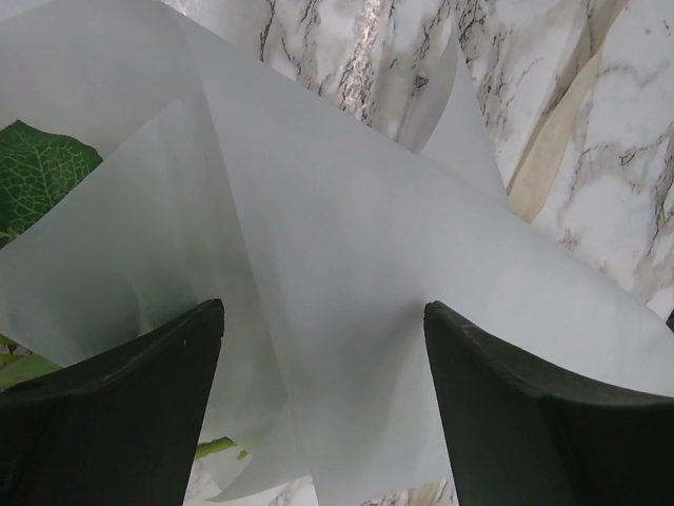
Input: Laying a cloth over one half of the frame, right or left, which half leaves the leaf at (43, 163) covered?
Output: left
Input: To drag the leaf at (43, 163) toward the centre of the photo, which way should it be pulled, right or left?
Output: right
